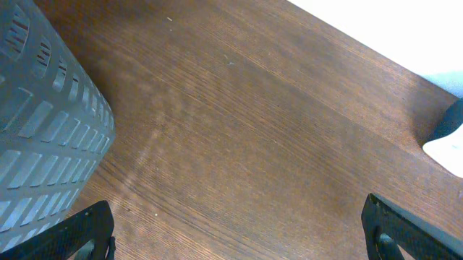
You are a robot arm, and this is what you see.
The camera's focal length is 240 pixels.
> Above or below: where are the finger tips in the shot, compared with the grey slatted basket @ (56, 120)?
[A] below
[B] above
[A]
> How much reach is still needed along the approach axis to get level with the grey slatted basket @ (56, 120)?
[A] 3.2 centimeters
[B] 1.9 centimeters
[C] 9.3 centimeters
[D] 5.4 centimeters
[C]
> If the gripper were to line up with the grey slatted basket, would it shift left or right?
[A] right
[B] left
[B]
